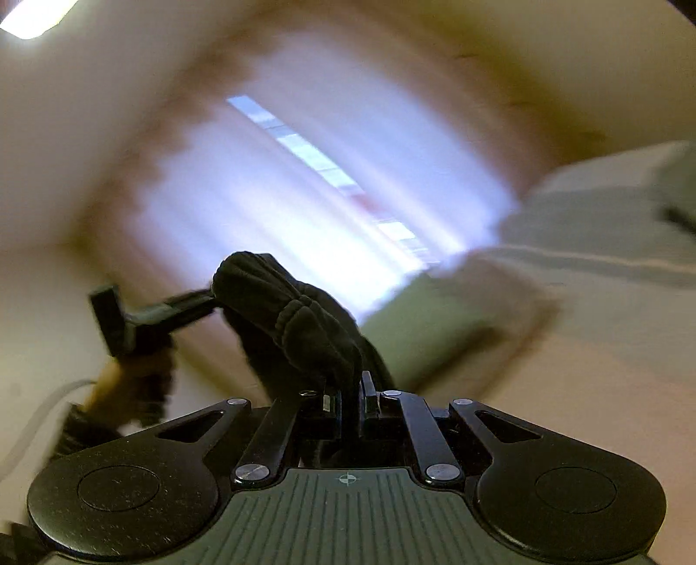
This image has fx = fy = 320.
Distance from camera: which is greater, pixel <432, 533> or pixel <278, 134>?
pixel <278, 134>
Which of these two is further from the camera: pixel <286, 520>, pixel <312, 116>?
pixel <312, 116>
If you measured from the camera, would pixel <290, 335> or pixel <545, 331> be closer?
pixel <290, 335>
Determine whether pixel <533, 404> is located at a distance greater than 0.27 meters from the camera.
yep
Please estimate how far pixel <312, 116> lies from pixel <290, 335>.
about 1.778 meters
